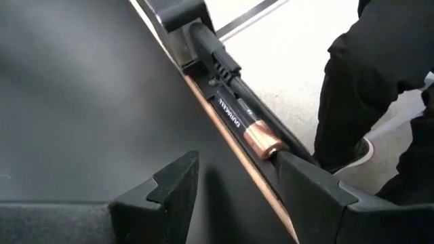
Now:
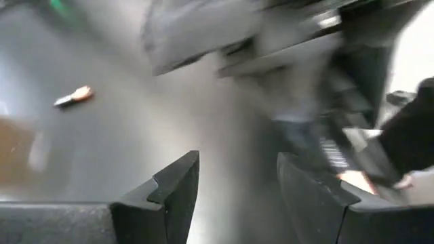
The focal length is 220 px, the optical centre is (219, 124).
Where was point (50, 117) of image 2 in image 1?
out of view
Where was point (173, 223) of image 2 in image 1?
on the gripper
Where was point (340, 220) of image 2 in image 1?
on the gripper
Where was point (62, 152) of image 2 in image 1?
out of view
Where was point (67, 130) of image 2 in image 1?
out of view
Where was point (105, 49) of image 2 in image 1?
out of view
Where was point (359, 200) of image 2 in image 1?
on the gripper
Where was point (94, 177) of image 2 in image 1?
out of view
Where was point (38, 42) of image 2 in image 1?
out of view
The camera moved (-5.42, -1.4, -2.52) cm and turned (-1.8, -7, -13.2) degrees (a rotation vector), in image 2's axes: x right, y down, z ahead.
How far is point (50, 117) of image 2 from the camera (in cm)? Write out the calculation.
Match in image 1: out of view, so can't triangulate
Depth by eye ≈ 24.1 cm
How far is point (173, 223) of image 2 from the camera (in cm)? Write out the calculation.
Match in image 1: it moves with the camera, so can't triangulate
Depth by eye ≈ 6.5 cm
